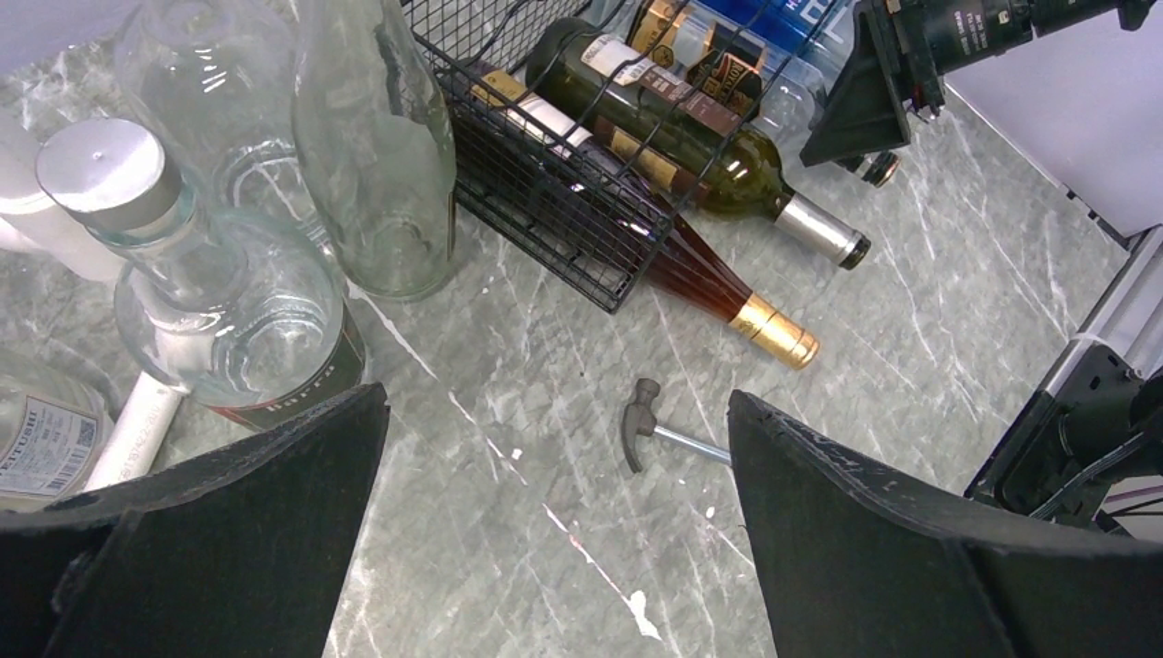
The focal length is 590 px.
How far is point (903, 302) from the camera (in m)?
0.511
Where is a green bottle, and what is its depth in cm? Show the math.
Location: (579, 55)
Edges: (534, 46), (863, 256)
Apparent span = √((863 - 534)² + (256 - 46)²) = 390 px
Real span ≈ 29.0 cm
Depth = focal length · real span / apparent span = 590 · 29.0 / 390 = 43.9 cm
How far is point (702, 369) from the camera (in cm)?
45.3
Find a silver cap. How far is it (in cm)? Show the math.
Location: (107, 170)
Edges: (71, 215), (148, 130)
Apparent span = √((148 - 71)² + (215 - 130)²) = 115 px
Real span ≈ 3.3 cm
Depth = focal length · real span / apparent span = 590 · 3.3 / 115 = 16.9 cm
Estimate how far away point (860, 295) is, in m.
0.504
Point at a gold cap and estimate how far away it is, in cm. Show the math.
Location: (761, 322)
Edges: (741, 309), (810, 358)
Apparent span = √((810 - 741)² + (358 - 309)²) = 85 px
Real span ≈ 6.0 cm
Depth = focal length · real span / apparent span = 590 · 6.0 / 85 = 41.6 cm
